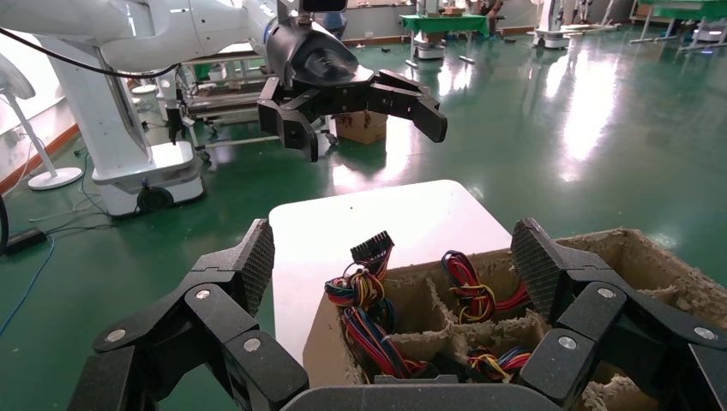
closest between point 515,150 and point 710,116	point 515,150
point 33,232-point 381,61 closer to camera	point 33,232
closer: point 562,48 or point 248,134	point 248,134
